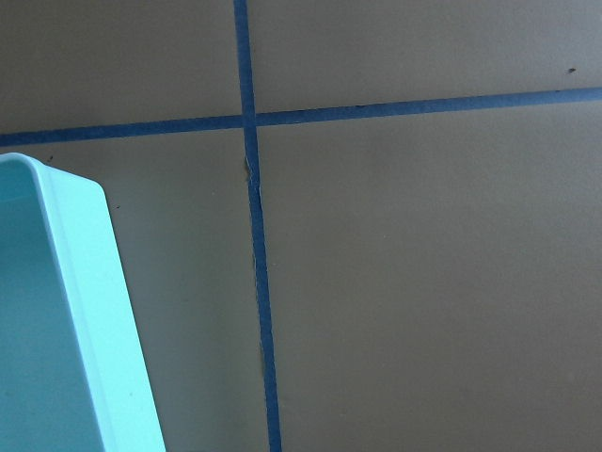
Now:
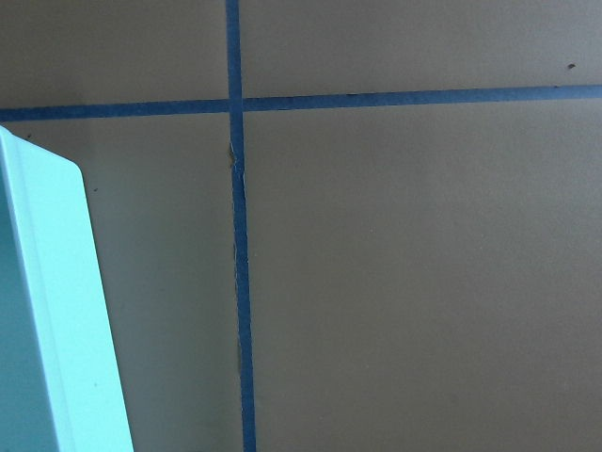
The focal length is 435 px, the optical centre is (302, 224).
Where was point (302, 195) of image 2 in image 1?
[316, 205]
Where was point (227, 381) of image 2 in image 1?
[251, 384]
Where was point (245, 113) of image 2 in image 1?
[258, 128]
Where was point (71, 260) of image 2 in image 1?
[101, 278]
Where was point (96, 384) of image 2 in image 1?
[131, 394]
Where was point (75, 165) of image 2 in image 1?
[98, 185]
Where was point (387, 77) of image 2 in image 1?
[394, 88]
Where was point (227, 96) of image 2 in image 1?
[240, 112]
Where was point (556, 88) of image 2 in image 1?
[557, 92]
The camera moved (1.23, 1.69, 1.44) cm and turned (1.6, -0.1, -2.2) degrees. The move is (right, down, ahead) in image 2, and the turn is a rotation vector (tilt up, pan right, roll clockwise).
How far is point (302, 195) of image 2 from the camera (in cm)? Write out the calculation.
In image 1: (316, 205)
Lens distortion: small
With the camera's turn undone = (316, 205) rotated by (-1.6, 0.1, 2.2) degrees = (317, 218)
Disparity in y = 218 - 195 = 23 px
Pixels from centre = 218 - 224 = -6 px
Depth = (focal length * move down - pixels from centre * move ahead) / disparity = (435 * 1.69 - (-6) * 1.44) / 23 = (735.15 - (-8.64)) / 23 = 743.79 / 23 = 32.3 cm
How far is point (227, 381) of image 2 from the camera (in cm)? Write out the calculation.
In image 1: (251, 384)
Lens distortion: small
With the camera's turn undone = (251, 384) rotated by (-1.6, 0.1, 2.2) degrees = (245, 396)
Disparity in x = 245 - 227 = 18 px
Pixels from centre = 245 - 302 = -57 px
Depth = (focal length * move right - pixels from centre * move ahead) / disparity = (435 * 1.23 - (-57) * 1.44) / 18 = (535.05 - (-82.08)) / 18 = 617.13 / 18 = 34.3 cm
